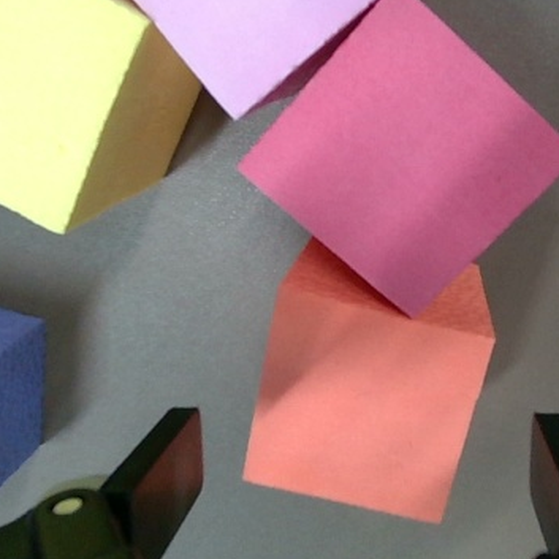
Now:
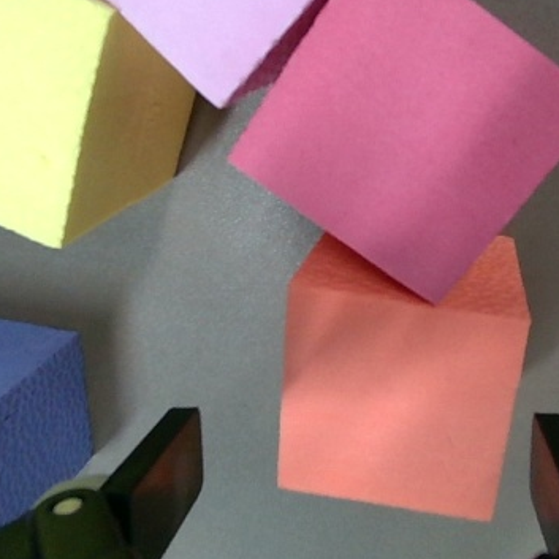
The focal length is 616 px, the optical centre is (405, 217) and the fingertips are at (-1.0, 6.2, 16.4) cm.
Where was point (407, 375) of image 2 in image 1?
[379, 382]
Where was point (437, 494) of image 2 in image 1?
[393, 496]
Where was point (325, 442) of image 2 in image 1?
[294, 442]
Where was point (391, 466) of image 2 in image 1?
[354, 466]
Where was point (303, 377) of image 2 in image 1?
[280, 380]
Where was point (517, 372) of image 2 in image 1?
[478, 384]
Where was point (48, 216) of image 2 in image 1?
[56, 202]
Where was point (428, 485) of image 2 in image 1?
[386, 486]
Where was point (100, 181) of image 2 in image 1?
[107, 174]
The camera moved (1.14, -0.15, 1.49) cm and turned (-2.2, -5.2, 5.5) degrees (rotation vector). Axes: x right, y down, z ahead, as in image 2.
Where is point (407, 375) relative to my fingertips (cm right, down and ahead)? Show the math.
In image 1: (379, 382)
Lens distortion: small
Without the rotation = (379, 382) rotated by (2.2, 5.2, -5.5) degrees = (450, 356)
Disparity in x = 450 - 407 = 43 px
Pixels from centre = 450 - 405 = 45 px
Depth = (focal length · move right - pixels from centre · move ahead) / disparity = (616 · 1.14 - 45 · 1.49) / 43 = (702.24 - 67.05) / 43 = 635.19 / 43 = 14.8 cm
Right of the camera = (x - centre x) · depth / focal length = (407 - 405) · 14.8 / 616 = 0.0 cm
Down from the camera = (y - centre y) · depth / focal length = (375 - 217) · 14.8 / 616 = 3.8 cm
From the fingertips = (right, down, depth) - fingertips = (0.0, 3.8, 14.8) - (-1.0, 6.2, 16.4) = (1.0, -2.4, -1.6) cm
If I closed now, would that point be between the fingertips? no
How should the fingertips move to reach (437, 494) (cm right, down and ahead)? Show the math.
In image 1: (393, 496)
Lens distortion: small
Without the rotation = (393, 496) rotated by (2.2, 5.2, -5.5) degrees = (474, 466)
Disparity in x = 474 - 437 = 37 px
Pixels from centre = 474 - 405 = 69 px
Depth = (focal length · move right - pixels from centre · move ahead) / disparity = (616 · 1.14 - 69 · 1.49) / 37 = (702.24 - 102.81) / 37 = 599.43 / 37 = 16.2 cm
Right of the camera = (x - centre x) · depth / focal length = (437 - 405) · 16.2 / 616 = 0.8 cm
Down from the camera = (y - centre y) · depth / focal length = (494 - 217) · 16.2 / 616 = 7.3 cm
From the fingertips = (right, down, depth) - fingertips = (0.8, 7.3, 16.2) - (-1.0, 6.2, 16.4) = (1.8, 1.1, -0.2) cm
If I closed now, would that point be between the fingertips? maybe
